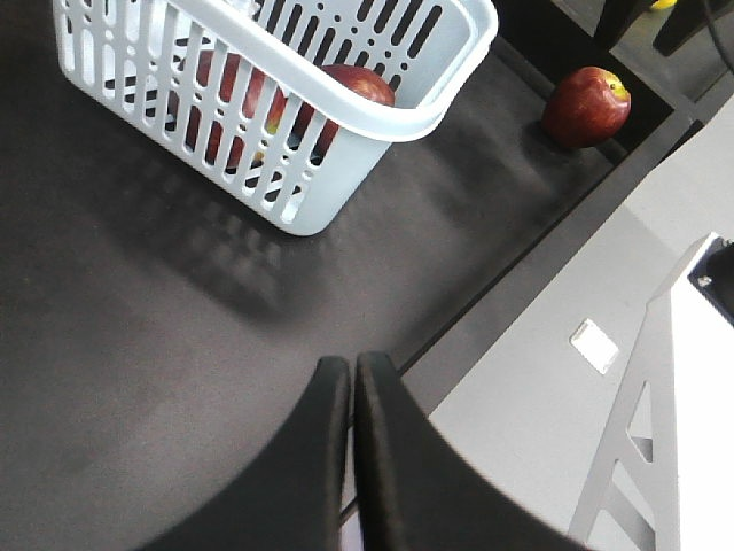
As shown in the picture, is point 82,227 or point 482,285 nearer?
point 82,227

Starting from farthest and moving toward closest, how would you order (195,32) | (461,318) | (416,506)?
(461,318) → (195,32) → (416,506)

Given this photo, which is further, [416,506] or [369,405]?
[369,405]

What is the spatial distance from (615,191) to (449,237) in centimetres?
14.7

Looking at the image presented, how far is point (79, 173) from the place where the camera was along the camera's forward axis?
36.9 centimetres

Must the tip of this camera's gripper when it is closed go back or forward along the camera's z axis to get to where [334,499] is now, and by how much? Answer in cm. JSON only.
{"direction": "back", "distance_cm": 5.2}

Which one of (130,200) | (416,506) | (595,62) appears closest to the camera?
(416,506)

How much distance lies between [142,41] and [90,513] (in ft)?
0.838

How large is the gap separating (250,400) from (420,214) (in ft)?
0.723

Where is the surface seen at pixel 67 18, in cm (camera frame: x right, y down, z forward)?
(-18.1, -14.5, 35.5)

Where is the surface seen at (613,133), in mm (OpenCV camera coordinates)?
(259, -120, 581)

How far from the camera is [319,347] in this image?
1.216ft

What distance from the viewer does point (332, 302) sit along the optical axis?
394 millimetres

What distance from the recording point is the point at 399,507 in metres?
0.066

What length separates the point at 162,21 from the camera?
325 millimetres

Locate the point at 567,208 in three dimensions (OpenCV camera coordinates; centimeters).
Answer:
(20.7, -4.2, 56.2)

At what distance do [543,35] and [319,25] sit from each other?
33.7 cm

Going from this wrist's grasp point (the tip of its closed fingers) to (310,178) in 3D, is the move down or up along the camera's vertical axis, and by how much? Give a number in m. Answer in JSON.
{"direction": "up", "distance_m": 0.076}

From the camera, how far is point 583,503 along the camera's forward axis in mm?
468

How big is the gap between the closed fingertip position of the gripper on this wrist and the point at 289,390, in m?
0.236

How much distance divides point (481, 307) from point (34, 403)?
0.252m

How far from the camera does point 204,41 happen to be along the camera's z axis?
32.6 centimetres

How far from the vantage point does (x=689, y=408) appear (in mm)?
404

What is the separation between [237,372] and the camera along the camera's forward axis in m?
0.339

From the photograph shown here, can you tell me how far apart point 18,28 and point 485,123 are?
0.419m

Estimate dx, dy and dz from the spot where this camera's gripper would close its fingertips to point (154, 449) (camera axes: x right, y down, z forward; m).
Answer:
(-0.106, 0.073, 0.176)

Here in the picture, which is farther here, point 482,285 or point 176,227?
point 482,285
